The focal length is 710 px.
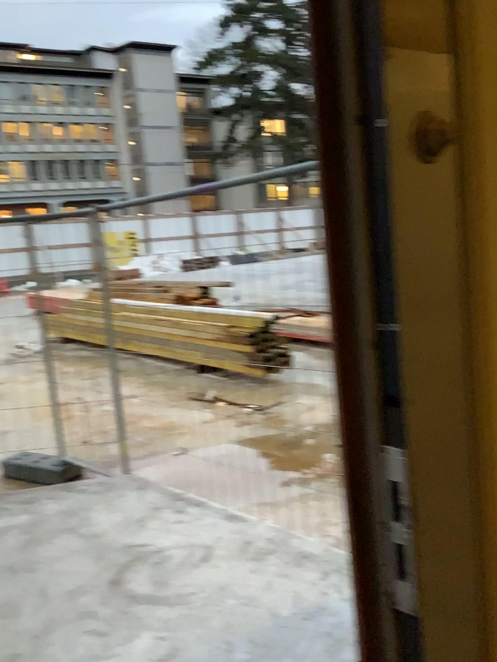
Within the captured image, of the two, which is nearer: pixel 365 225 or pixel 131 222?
pixel 365 225

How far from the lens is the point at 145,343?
4121 mm

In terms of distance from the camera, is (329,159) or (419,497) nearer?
(329,159)

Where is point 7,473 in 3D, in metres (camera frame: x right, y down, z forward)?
(-1.55, 0.92, 4.55)

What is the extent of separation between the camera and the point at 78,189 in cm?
408

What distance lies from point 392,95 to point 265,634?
208cm

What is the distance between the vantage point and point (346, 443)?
92cm

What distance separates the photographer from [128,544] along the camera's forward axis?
11.1 ft

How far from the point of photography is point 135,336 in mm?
4167

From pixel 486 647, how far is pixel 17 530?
3.13 metres

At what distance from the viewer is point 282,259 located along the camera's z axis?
3180mm

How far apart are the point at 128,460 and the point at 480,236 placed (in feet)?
12.6

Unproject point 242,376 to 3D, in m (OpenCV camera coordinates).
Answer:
(-0.03, 0.23, 3.55)

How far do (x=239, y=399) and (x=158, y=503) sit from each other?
2.80ft

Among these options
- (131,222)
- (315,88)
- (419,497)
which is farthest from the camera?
(131,222)

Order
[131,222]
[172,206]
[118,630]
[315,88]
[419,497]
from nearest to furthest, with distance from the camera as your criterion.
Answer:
[315,88], [419,497], [118,630], [172,206], [131,222]

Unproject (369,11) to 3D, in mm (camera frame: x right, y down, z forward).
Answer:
(139, -368, 827)

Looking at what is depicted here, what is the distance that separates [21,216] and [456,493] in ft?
12.5

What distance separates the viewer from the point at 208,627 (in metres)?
2.55

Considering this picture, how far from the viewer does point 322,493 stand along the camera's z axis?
3.57m

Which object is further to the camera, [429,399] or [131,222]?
[131,222]

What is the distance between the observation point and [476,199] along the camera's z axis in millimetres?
989

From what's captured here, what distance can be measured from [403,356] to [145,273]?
318cm
